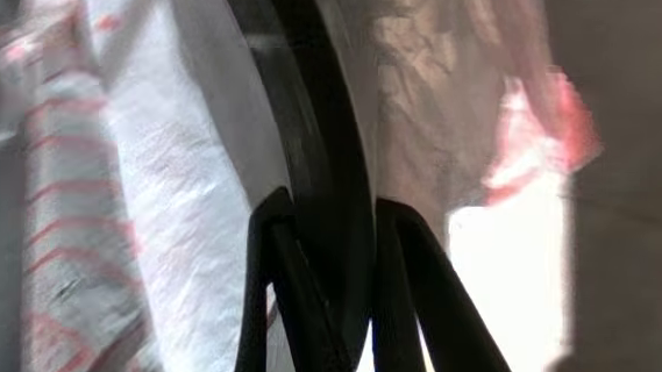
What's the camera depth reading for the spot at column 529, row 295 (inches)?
20.5 in
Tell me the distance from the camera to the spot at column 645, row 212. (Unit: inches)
18.1 in
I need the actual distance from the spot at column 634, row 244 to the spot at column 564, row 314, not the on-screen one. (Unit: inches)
3.0 in
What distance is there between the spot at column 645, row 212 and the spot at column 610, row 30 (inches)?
5.0 in
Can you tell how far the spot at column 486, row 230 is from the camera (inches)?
19.3 in
